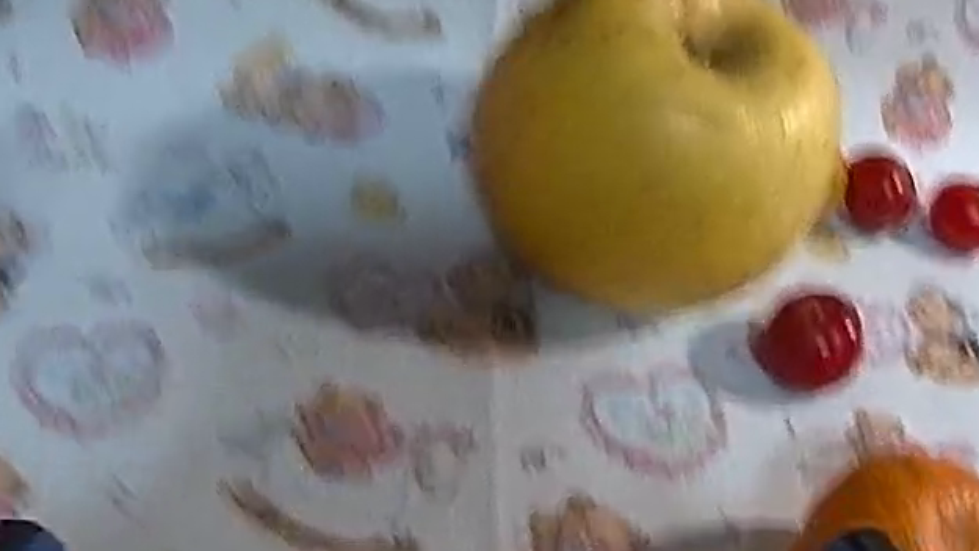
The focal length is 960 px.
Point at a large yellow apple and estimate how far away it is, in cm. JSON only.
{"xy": [658, 135], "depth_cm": 19.4}
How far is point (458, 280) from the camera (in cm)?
24.3
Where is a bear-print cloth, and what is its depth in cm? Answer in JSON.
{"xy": [155, 93], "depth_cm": 27.9}
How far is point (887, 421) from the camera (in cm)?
22.3
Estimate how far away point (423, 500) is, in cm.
19.8
